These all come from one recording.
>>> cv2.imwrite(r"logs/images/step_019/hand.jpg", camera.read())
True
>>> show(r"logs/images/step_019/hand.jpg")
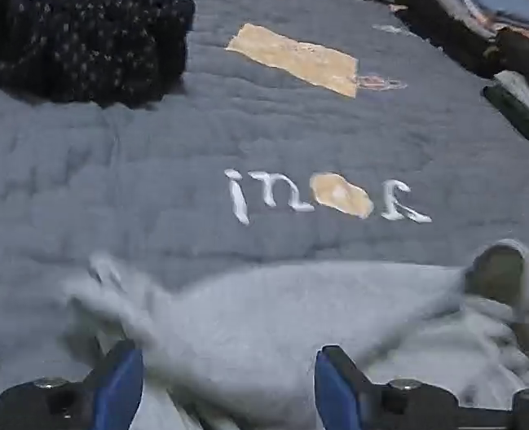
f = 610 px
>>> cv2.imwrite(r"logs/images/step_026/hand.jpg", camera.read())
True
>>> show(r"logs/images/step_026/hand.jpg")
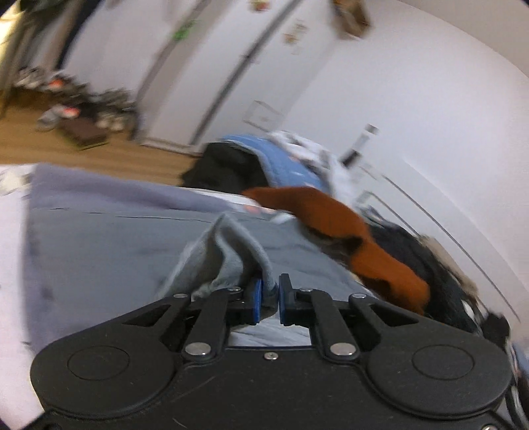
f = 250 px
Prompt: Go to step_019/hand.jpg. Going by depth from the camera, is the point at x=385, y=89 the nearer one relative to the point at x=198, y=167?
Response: No.

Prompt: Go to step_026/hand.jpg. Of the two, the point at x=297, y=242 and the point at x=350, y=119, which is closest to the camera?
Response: point at x=297, y=242

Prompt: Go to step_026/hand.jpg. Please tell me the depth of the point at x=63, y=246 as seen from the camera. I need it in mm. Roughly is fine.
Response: 166

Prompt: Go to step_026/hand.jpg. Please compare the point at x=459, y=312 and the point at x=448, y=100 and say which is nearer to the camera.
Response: point at x=459, y=312

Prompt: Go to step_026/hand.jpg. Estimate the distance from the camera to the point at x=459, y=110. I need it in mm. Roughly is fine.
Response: 1419

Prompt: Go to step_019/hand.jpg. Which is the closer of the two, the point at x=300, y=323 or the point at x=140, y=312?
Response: point at x=140, y=312

